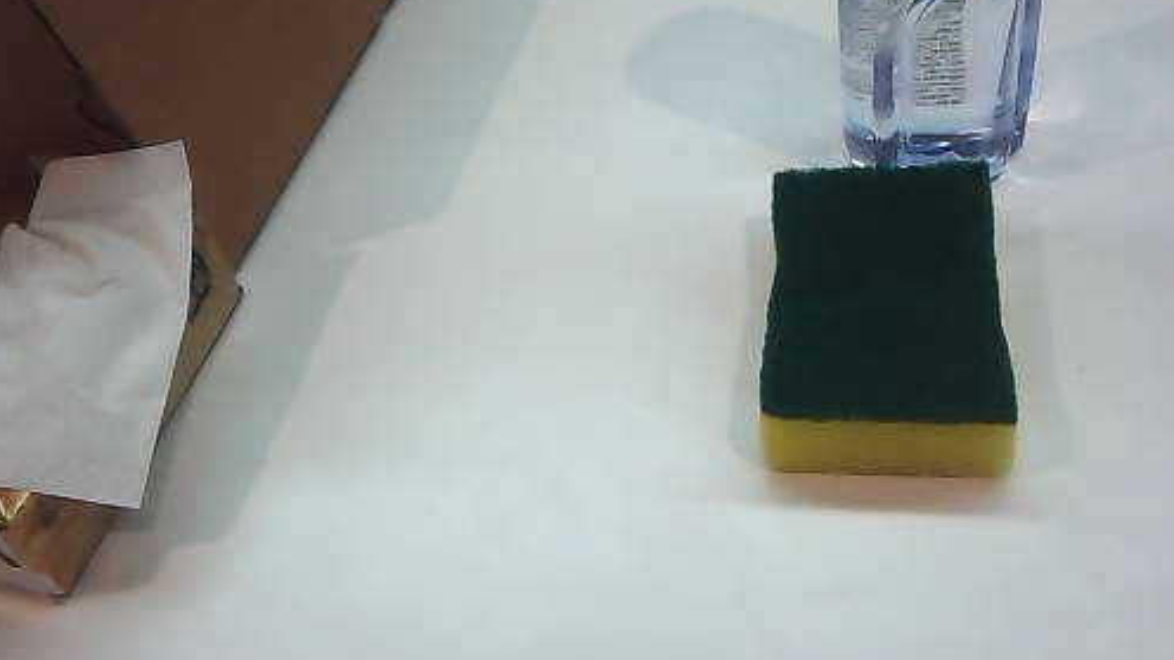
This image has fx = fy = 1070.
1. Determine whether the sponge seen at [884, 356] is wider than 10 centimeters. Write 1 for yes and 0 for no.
0
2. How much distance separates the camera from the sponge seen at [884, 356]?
12.3 inches
